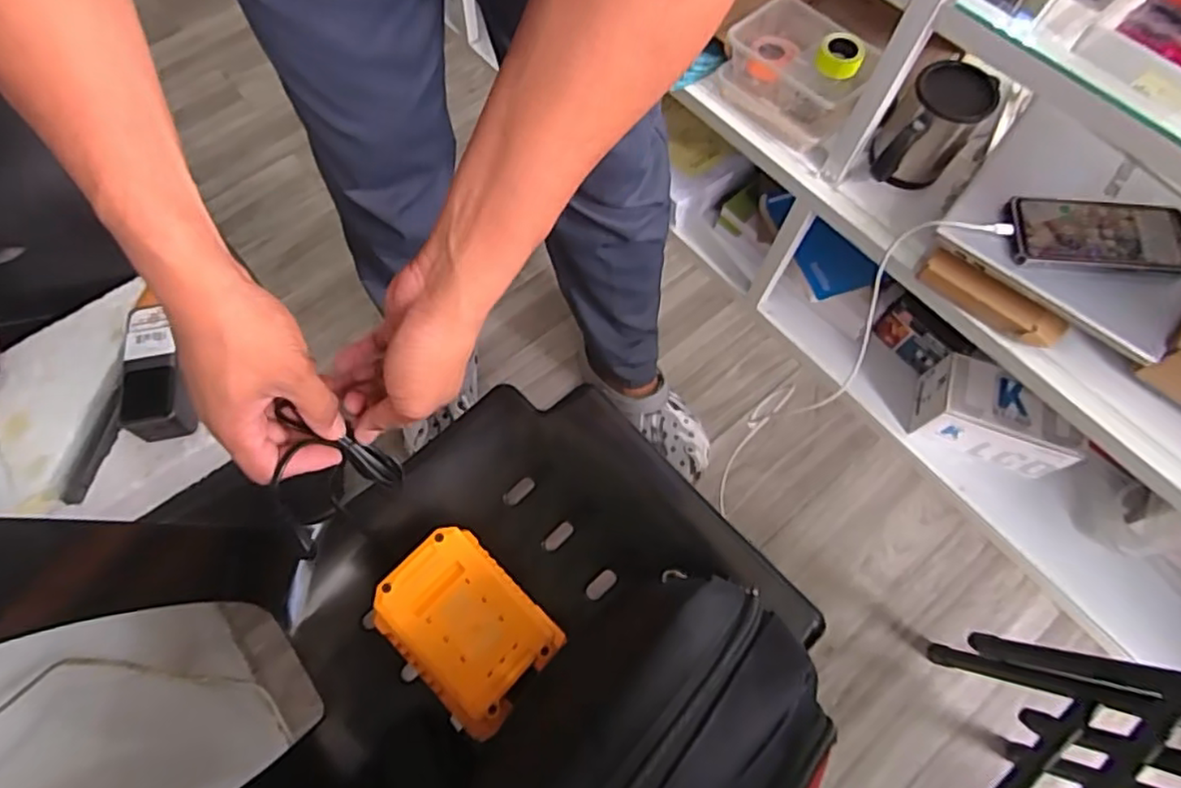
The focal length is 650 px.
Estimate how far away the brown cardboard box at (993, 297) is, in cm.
69.4
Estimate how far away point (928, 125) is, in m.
0.720
